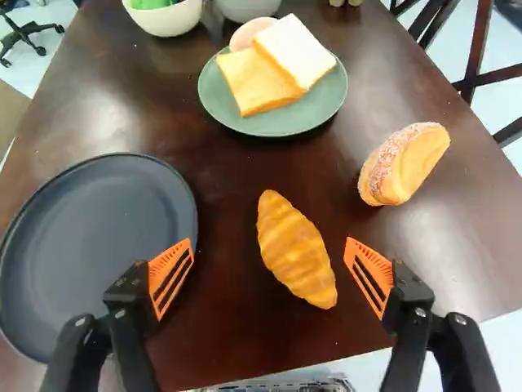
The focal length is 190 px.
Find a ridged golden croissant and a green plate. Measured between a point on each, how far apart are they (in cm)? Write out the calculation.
Ridged golden croissant: pixel (292, 248), depth: about 19.3 cm
Green plate: pixel (294, 118), depth: about 31.1 cm
Gap in the image plane: about 18.1 cm
Depth gap = 31.1 - 19.3 = 11.8 cm
Distance = sqrt(gap in the image plane^2 + depth gap^2) = sqrt(18.1^2 + 11.8^2) = 21.6 cm
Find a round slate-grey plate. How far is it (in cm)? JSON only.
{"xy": [115, 210], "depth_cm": 25.6}
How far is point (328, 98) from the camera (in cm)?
32.2
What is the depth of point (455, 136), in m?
0.297
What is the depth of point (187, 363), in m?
0.193
